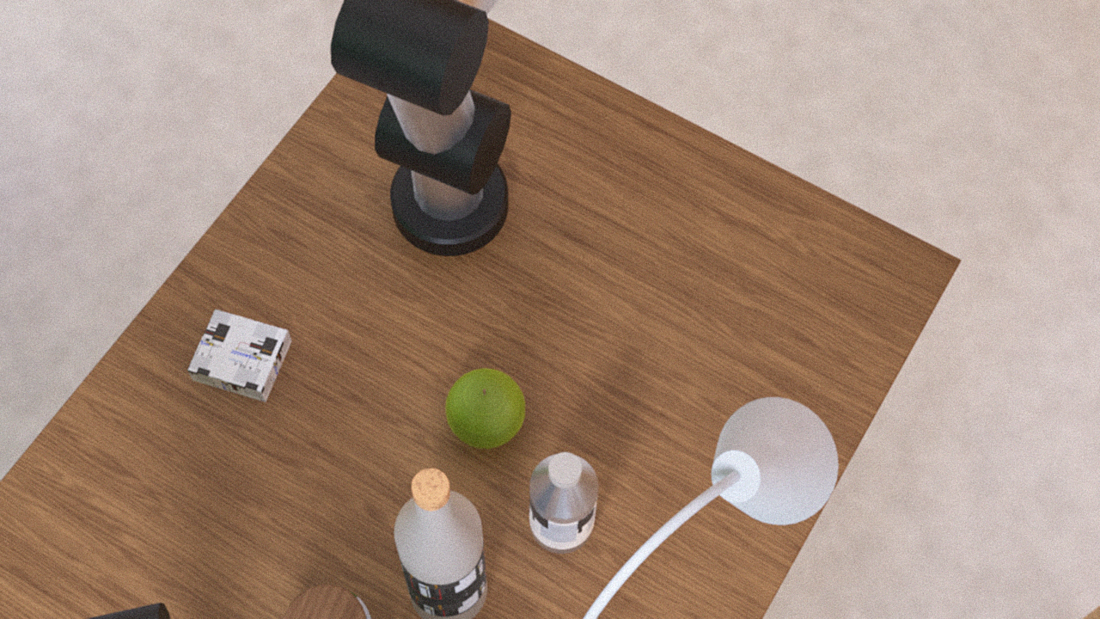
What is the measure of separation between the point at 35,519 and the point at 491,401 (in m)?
0.47

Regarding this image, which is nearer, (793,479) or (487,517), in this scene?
(793,479)

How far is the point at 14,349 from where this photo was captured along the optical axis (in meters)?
2.48

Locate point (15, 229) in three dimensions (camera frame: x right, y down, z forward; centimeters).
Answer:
(-92.8, -14.0, 257.6)

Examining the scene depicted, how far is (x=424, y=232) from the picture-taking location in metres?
1.59

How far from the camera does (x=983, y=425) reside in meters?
2.44

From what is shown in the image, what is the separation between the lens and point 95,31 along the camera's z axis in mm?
2763

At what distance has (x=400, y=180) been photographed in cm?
161.5

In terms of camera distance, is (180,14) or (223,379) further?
(180,14)

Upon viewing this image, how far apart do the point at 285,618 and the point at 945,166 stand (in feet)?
5.62

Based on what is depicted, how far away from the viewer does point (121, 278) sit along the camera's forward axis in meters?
2.54

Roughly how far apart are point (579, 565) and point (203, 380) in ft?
1.42

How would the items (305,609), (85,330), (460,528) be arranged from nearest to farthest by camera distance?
(460,528) → (305,609) → (85,330)

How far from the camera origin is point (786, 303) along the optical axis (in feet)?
5.23

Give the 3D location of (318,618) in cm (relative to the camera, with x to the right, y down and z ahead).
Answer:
(-20.8, 27.8, 133.4)

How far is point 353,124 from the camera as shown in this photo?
66.43 inches

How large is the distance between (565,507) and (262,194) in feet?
1.75
